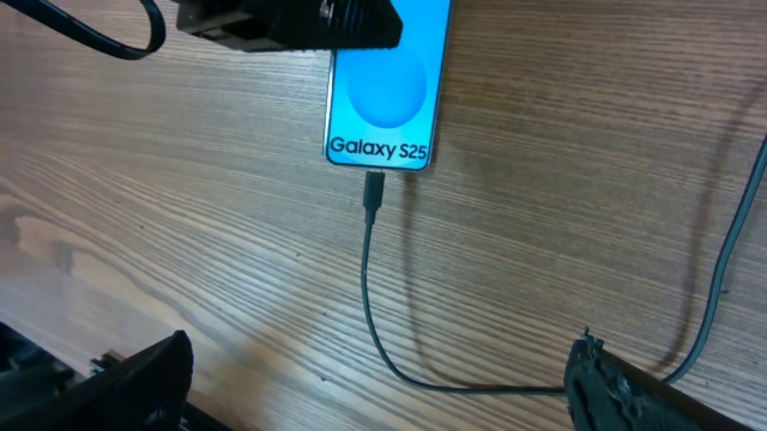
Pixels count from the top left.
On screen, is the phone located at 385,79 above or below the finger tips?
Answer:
The phone located at 385,79 appears above the finger tips in the picture.
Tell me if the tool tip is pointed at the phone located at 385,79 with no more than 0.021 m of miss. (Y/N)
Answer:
N
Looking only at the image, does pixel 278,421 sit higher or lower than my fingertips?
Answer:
Pixel 278,421 is lower in the image.
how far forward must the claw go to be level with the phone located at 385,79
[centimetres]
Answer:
The phone located at 385,79 is 19.5 cm ahead.
